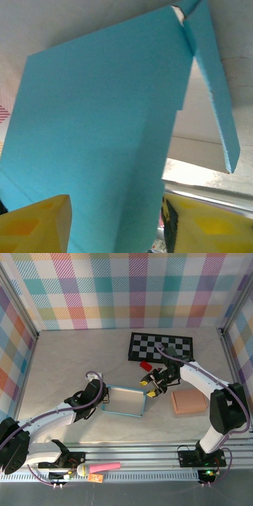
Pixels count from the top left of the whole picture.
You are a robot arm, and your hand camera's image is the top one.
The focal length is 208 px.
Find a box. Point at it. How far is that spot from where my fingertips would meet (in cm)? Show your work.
Where the fingertips would meet: pixel (115, 205), depth: about 9.3 cm
Box: pixel (94, 121), depth: about 12.6 cm
Forward = object depth - fingertip depth = 12.6 - 9.3 = 3.3 cm
Right of the fingertips: about -1.2 cm
Down from the fingertips: about -3.9 cm
Total distance = sqrt(forward^2 + right^2 + down^2) = sqrt(3.3^2 + (-1.2)^2 + (-3.9)^2) = 5.2 cm
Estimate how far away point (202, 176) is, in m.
0.281
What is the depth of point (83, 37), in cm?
15.5
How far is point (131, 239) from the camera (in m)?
0.100
